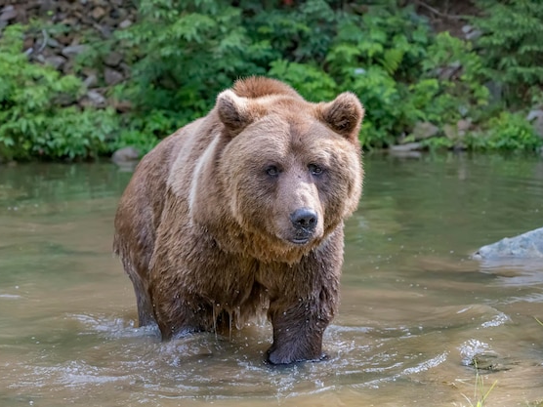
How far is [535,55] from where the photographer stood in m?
17.7

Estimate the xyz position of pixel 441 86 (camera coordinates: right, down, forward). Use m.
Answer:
(3.38, -2.32, 18.17)

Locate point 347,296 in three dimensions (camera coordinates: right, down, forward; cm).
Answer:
(61, 75, 737)

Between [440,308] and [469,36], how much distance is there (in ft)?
43.2

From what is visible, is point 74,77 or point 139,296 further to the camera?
point 74,77

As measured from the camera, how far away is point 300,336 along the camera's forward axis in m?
5.40

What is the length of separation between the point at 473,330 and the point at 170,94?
11.7 m

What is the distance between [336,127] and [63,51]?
45.4 feet

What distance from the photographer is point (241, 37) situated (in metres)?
16.3

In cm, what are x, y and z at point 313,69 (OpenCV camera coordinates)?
(78, -251, 1716)

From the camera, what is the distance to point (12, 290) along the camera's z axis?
7.65 metres

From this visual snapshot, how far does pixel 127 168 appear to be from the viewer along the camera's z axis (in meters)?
14.7

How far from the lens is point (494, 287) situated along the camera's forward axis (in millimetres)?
7422

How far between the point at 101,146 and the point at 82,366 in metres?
11.0

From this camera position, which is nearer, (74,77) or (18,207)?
(18,207)

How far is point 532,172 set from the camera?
13588mm

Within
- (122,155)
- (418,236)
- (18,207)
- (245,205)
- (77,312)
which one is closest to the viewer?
(245,205)

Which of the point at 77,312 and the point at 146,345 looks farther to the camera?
the point at 77,312

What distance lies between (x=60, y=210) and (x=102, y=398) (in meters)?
6.66

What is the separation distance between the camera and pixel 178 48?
15.9 m

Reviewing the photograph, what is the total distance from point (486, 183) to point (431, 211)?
7.24ft

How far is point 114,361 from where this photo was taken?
18.6ft

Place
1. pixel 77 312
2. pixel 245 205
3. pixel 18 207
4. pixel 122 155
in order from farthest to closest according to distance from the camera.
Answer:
pixel 122 155 > pixel 18 207 > pixel 77 312 > pixel 245 205
